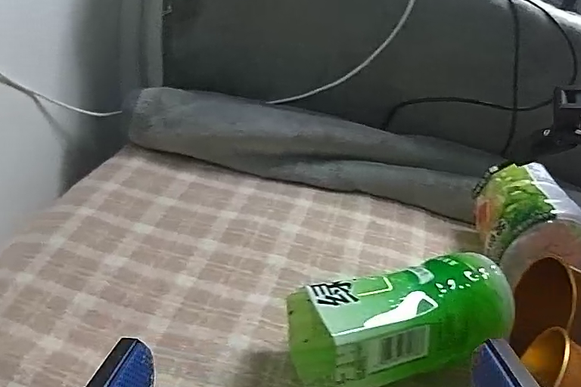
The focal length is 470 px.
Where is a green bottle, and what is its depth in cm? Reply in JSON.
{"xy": [398, 324], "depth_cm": 21.0}
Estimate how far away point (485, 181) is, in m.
0.355
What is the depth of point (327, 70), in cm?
39.6
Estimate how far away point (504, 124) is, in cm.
38.3
